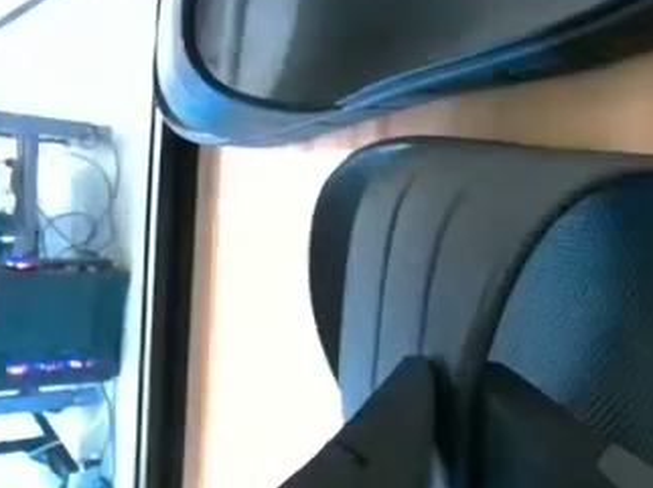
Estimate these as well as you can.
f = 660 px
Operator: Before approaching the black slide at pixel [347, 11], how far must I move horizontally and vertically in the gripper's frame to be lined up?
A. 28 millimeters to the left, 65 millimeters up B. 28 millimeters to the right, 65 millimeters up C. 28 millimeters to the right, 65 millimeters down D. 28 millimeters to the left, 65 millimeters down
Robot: A
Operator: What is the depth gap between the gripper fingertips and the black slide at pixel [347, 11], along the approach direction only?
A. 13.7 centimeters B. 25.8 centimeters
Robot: A
